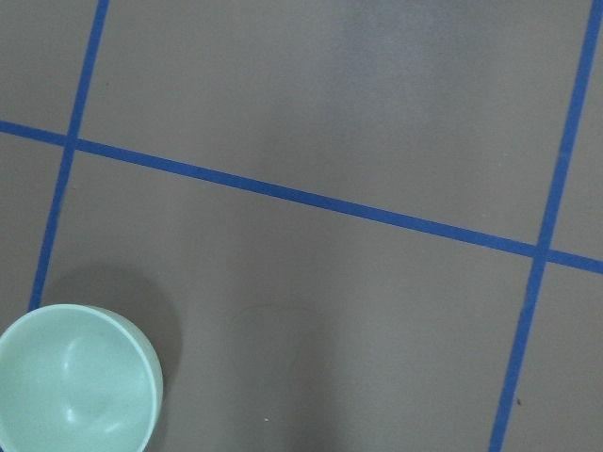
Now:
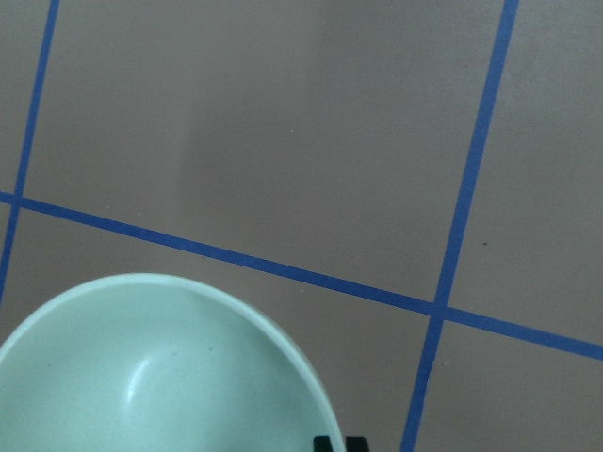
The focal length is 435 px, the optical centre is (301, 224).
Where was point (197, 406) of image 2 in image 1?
out of view
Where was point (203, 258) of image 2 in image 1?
out of view
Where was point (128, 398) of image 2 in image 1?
out of view
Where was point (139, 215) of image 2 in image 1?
out of view
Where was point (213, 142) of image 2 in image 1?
out of view
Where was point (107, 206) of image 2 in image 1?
out of view
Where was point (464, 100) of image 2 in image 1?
out of view
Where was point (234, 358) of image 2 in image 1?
out of view
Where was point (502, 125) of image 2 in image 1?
out of view
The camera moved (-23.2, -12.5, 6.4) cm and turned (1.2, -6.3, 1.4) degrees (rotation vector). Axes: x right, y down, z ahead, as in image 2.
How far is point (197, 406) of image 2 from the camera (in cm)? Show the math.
Match in image 1: out of view, so can't triangulate
Depth by eye ≈ 18.6 cm
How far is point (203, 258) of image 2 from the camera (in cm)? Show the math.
Match in image 1: out of view, so can't triangulate
Depth by eye ≈ 36.8 cm
